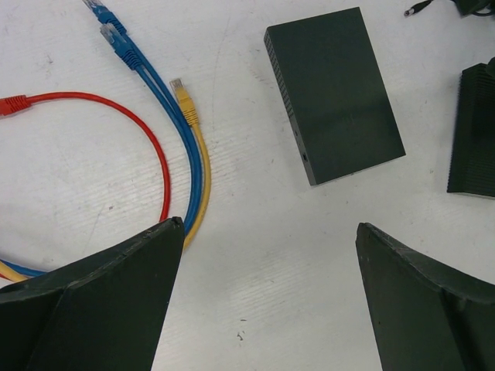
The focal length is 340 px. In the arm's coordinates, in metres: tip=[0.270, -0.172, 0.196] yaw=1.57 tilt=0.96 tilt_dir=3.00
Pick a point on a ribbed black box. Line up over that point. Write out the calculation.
Ribbed black box: at (485, 161)
Where the gripper would land: (238, 217)
Gap right in the image ≈ 0.258 m
Gap up in the image ≈ 0.060 m
Image right, in the arm's axes = (cos(yaw), sin(yaw)) = (cos(1.57), sin(1.57)) = (0.001, 1.000)
Image up, in the arm's axes = (-sin(yaw), cos(yaw)) = (-1.000, 0.001)
Move = gap right × image right + gap up × image up = 0.258 × (0.001, 1.000) + 0.060 × (-1.000, 0.001) = (-0.060, 0.258) m
New position = tip + move = (0.270, -0.172) + (-0.060, 0.258) = (0.210, 0.086) m
Length of the move = √((-0.060)² + 0.258²) = 0.265 m
Lined up already (within 0.02 m)? 0.265 ≥ 0.02, so no
